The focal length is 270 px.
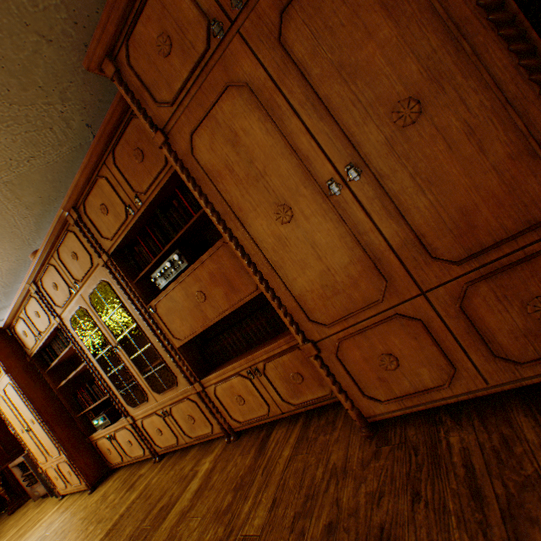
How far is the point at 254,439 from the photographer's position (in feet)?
7.25

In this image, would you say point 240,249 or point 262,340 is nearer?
point 240,249

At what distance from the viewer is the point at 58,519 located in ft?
11.6

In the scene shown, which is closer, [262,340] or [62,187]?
[262,340]

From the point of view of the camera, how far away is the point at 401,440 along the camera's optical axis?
1335 millimetres

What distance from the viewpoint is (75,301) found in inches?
114

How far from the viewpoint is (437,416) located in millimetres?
1331

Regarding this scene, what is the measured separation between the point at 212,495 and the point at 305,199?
210 centimetres

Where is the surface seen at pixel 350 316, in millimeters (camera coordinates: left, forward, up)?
(-396, 1342, -229)

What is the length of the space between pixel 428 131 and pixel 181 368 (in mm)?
2462

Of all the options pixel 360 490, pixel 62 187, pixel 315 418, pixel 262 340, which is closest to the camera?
pixel 360 490

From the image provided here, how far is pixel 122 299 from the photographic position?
254 centimetres

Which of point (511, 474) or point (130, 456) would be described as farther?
point (130, 456)

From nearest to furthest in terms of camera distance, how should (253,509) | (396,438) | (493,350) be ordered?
1. (493,350)
2. (396,438)
3. (253,509)

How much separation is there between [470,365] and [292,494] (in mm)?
1138

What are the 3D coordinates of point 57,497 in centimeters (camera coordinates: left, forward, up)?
(352, 448, -376)

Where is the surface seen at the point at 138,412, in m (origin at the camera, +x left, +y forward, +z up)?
(1.49, 3.04, -1.59)

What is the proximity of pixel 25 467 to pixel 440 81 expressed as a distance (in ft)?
27.2

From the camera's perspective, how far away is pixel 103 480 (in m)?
3.79

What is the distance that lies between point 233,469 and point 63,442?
3.13 m

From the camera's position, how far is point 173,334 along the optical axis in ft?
7.80

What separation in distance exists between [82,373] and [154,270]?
9.46 feet

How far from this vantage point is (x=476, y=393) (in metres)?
1.22
